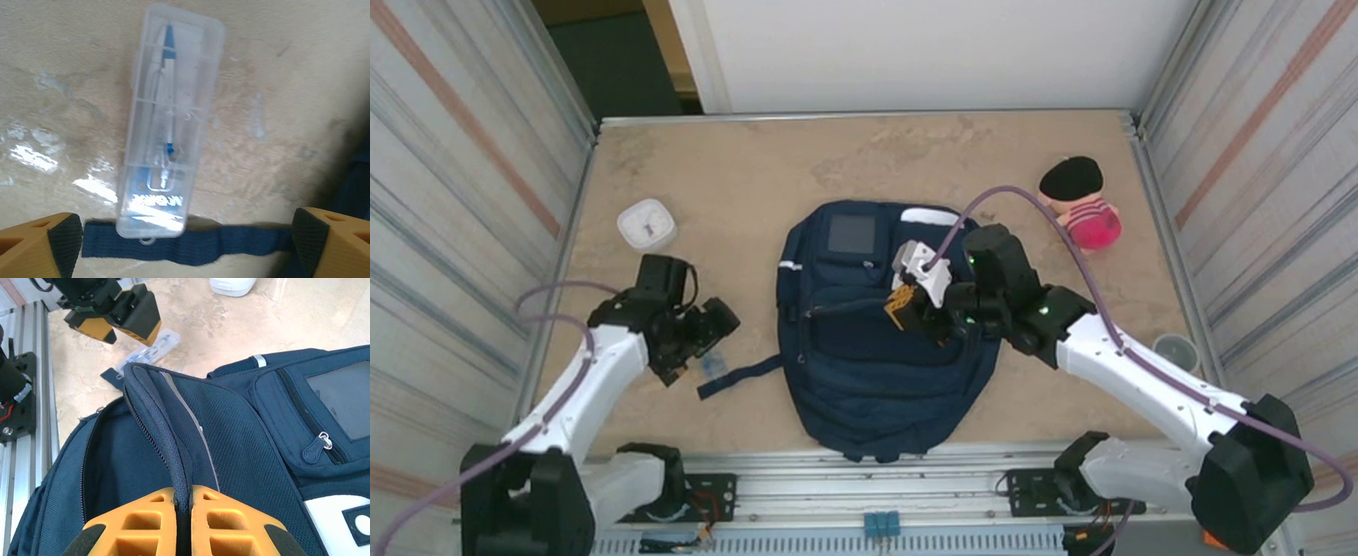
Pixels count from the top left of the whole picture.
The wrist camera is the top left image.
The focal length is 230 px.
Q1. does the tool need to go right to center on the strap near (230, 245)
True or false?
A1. True.

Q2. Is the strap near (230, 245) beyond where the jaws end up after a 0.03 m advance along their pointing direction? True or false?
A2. True.

